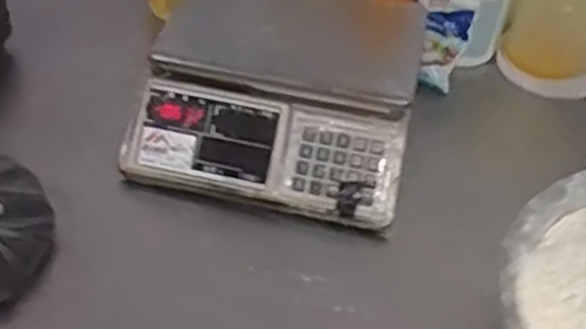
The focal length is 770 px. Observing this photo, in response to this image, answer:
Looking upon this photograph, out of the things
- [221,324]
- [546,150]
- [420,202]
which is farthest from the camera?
[546,150]

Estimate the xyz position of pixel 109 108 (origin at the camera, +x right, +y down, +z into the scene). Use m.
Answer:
(-0.244, -0.075, 1.017)

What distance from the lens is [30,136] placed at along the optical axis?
3.464 ft

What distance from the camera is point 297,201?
0.908 m

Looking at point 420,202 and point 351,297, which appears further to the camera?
point 420,202

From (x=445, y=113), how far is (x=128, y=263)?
0.530m

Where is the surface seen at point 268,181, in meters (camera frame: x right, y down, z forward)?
(-0.030, 0.020, 0.913)

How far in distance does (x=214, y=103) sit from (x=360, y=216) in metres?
0.219

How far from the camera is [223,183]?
0.919m

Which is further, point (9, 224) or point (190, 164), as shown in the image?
point (190, 164)

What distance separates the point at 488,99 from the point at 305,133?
0.398m

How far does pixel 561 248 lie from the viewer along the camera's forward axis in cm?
73.3

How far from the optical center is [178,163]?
3.022 ft

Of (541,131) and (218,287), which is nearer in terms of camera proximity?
(218,287)

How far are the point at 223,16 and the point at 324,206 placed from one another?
285 mm

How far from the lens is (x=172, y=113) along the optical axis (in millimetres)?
923

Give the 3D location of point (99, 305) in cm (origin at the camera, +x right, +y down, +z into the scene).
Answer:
(-20.3, 14.8, 79.4)

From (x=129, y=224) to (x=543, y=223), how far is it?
1.465 ft

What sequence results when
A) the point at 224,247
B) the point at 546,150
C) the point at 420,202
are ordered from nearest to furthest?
the point at 224,247 < the point at 420,202 < the point at 546,150

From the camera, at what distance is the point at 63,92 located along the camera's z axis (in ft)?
3.458

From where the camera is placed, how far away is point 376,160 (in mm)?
905

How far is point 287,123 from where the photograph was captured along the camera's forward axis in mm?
911

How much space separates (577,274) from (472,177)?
1.170ft
